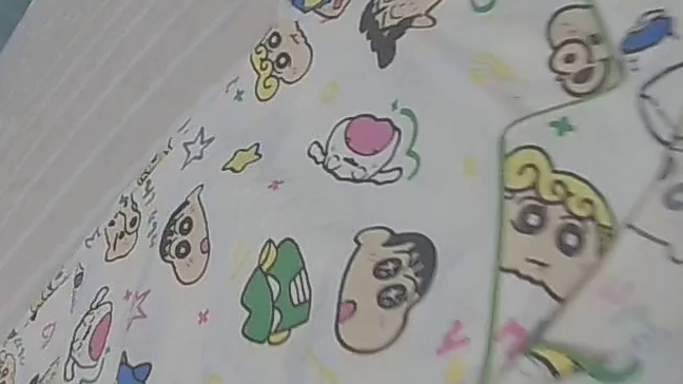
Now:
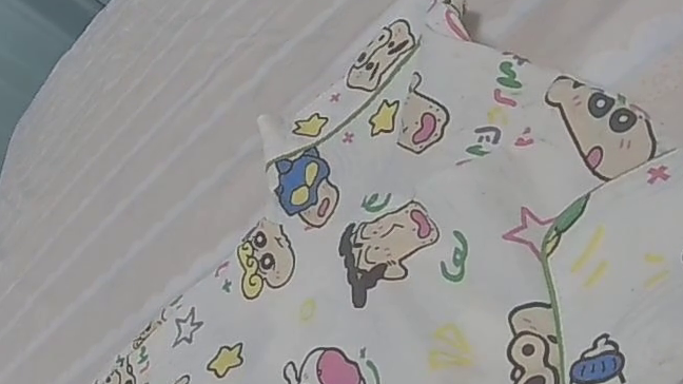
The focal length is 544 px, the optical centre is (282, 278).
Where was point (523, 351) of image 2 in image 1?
[565, 61]
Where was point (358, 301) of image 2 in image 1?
[385, 60]
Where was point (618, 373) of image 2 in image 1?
[669, 33]
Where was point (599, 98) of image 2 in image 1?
out of view
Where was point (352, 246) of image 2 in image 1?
[374, 15]
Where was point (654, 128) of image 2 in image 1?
out of view
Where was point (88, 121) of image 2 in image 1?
[74, 29]
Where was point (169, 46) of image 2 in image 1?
out of view
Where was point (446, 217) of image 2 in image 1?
out of view
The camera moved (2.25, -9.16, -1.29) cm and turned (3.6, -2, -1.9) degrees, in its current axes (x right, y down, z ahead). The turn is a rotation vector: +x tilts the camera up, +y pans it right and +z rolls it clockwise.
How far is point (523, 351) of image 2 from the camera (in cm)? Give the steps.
Same point in image 1: (565, 61)
Lens distortion: too large to triangulate
Estimated depth ≈ 18.4 cm
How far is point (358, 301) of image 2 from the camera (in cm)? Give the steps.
Same point in image 1: (385, 60)
Lens distortion: too large to triangulate
Estimated depth ≈ 24.7 cm
